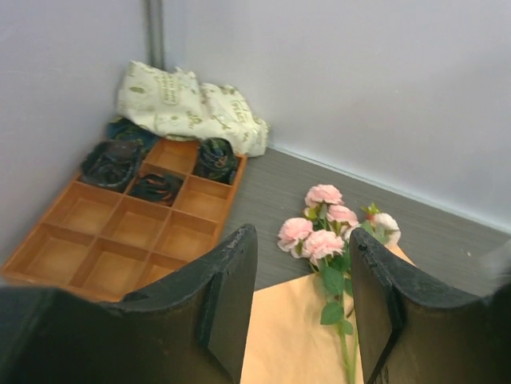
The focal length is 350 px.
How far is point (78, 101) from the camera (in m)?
0.545
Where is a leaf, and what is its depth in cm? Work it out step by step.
Position in the image: (331, 275)
Edges: (332, 268), (332, 294)
Size in pixels = 294 - 268 = 26 px
Physical size ≈ 4.3 cm
Distance = focal length × physical size / size in pixels = 350 × 4.3 / 26 = 57.9 cm
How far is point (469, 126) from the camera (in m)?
0.700
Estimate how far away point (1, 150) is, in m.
0.431
